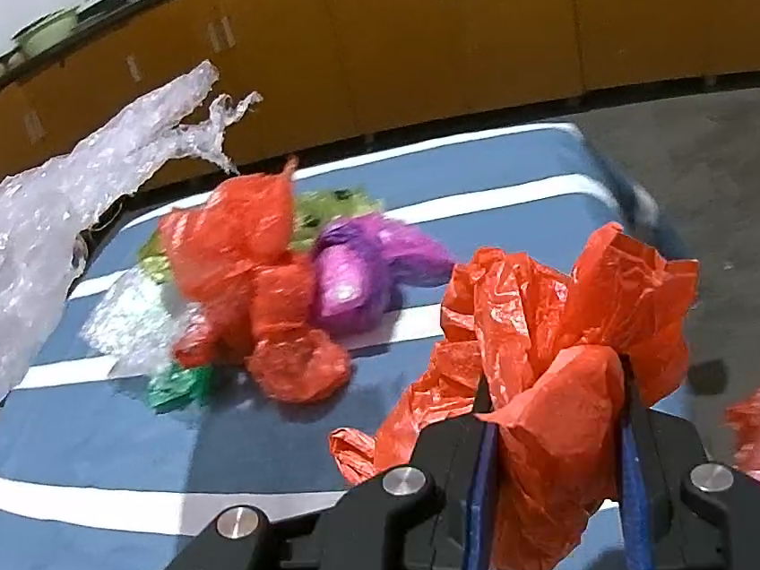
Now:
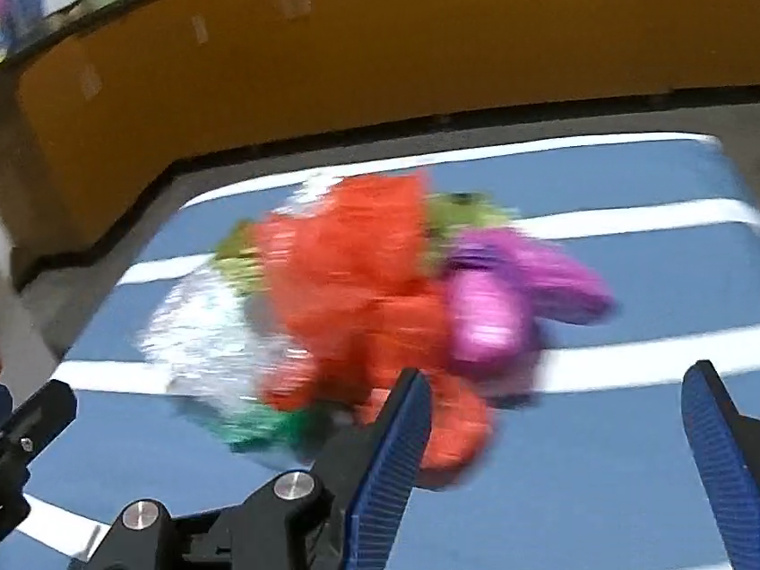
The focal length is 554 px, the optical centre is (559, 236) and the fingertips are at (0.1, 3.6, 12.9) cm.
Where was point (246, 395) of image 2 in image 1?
[164, 361]
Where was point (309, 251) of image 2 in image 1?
[200, 234]
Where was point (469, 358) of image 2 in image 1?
[330, 314]
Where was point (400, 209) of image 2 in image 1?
[274, 197]
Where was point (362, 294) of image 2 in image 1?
[242, 265]
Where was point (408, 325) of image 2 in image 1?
[278, 288]
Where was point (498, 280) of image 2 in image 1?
[354, 251]
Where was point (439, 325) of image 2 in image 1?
[305, 288]
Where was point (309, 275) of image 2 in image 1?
[201, 252]
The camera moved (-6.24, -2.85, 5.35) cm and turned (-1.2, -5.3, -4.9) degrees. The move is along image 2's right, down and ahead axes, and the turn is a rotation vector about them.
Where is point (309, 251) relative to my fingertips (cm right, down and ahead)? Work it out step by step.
Match in image 1: (200, 234)
Lens distortion: too large to triangulate
Estimated depth ~ 21.4 cm
Right of the camera ~ -10.4 cm
Down from the camera ~ 0.6 cm
Offset = (right, down, depth) - fingertips = (-10.4, 0.6, 21.4) - (0.1, 3.6, 12.9) = (-10.5, -3.0, 8.5) cm
Between the fingers? no
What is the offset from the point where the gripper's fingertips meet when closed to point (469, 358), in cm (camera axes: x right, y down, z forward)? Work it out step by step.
Match in image 1: (330, 314)
Lens distortion: too large to triangulate
Estimated depth ~ 24.9 cm
Right of the camera ~ -4.2 cm
Down from the camera ~ 5.7 cm
Offset = (right, down, depth) - fingertips = (-4.2, 5.7, 24.9) - (0.1, 3.6, 12.9) = (-4.3, 2.1, 12.0) cm
Between the fingers? no
